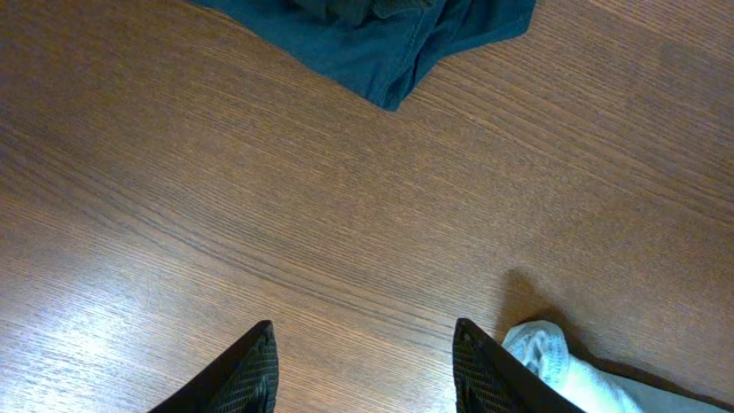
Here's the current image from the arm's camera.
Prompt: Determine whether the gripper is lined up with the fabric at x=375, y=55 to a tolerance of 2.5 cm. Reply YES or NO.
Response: NO

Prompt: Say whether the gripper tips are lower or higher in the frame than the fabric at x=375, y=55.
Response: lower

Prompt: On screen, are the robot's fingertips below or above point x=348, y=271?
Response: below

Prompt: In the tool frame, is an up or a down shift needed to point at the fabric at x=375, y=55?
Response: up

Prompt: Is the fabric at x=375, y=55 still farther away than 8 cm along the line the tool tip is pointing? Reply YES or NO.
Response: YES

